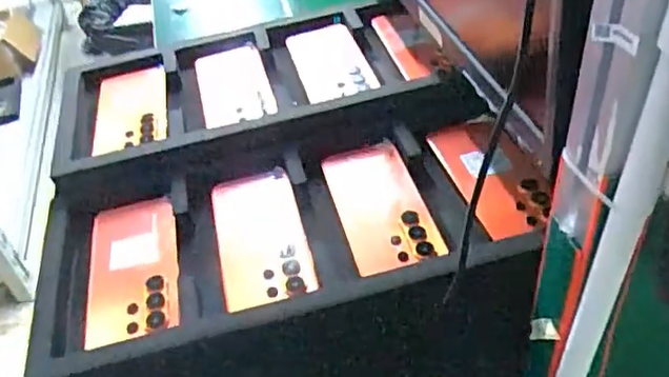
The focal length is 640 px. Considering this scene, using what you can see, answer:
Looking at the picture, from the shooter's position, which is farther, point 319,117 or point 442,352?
point 319,117

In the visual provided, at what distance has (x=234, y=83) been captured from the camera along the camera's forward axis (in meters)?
0.818

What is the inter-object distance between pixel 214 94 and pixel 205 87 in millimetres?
13

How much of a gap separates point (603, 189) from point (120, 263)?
0.416 metres

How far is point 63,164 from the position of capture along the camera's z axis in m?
0.627

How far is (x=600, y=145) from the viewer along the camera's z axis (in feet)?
1.242

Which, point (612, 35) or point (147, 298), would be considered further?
point (147, 298)

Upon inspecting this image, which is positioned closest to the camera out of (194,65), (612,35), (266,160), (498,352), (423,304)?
(612,35)

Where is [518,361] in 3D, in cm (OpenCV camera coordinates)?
(16.8, 15.8, 58.0)

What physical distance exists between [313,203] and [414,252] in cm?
12.4

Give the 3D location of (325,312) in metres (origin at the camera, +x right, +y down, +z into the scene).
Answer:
(-0.007, 0.101, 0.517)

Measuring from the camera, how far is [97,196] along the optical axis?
0.625 metres

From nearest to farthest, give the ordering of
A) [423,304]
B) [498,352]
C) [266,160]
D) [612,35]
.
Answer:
[612,35], [423,304], [498,352], [266,160]

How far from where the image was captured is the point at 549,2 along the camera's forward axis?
35.2 cm

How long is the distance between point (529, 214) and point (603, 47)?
0.856 ft

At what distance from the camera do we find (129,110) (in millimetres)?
789

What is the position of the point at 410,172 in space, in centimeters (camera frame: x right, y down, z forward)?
(7.9, -1.7, 65.6)

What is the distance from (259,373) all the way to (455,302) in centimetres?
17.8

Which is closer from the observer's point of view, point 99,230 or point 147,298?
point 147,298

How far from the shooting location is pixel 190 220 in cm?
61.6

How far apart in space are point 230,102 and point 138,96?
0.116 meters

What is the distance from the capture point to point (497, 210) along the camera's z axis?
0.595 m

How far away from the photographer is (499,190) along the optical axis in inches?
23.90
